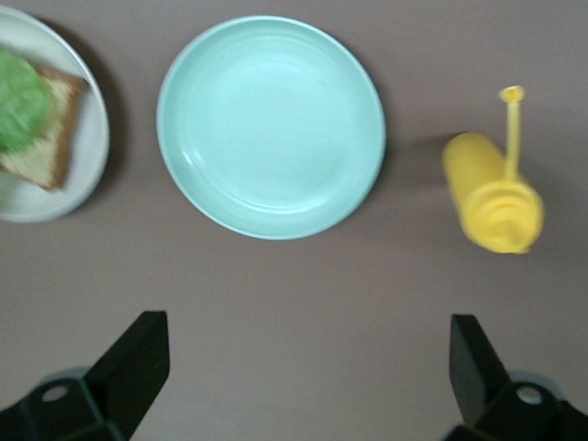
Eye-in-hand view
If I'm looking through this camera, how far away is the mint-green plate near column 272, row 117?
43.5 centimetres

End effector frame, image vertical: up or down toward the mint-green plate near column 272, row 117?
Up

Operator question: is the mint-green plate near column 272, row 117 to the gripper's left in this view? True or false?
True

Fingertips to the bread near column 42, row 163, what's the distance?
39.7 centimetres

